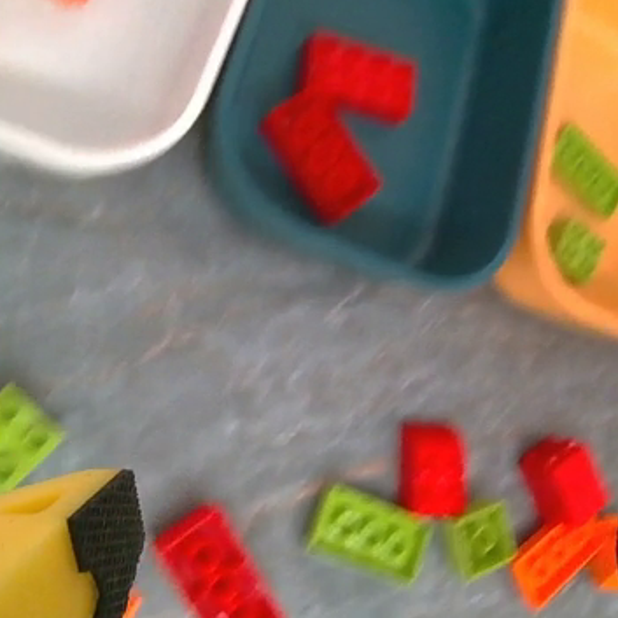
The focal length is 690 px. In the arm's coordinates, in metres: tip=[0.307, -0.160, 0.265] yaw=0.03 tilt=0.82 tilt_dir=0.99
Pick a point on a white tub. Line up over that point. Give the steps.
White tub: pixel (86, 90)
Going straight down, the gripper lands at: (93, 420)
Gap right in the picture: about -0.013 m
Gap up in the picture: about 0.151 m
Picture right, in the arm's axes = (cos(yaw), sin(yaw)) = (cos(0.03), sin(0.03)) = (1.000, 0.030)
Picture up, in the arm's axes = (-sin(yaw), cos(yaw)) = (-0.030, 1.000)
Move = gap right * picture right + gap up * picture up = -0.013 * (1.000, 0.030) + 0.151 * (-0.030, 1.000) = (-0.018, 0.151) m
New position = tip + move = (0.307, -0.160) + (-0.018, 0.151) = (0.289, -0.009) m
Distance to move = sqrt((-0.018)^2 + 0.151^2) = 0.152 m
Lined up to begin with (within 0.02 m)? 0.152 >= 0.02, so no
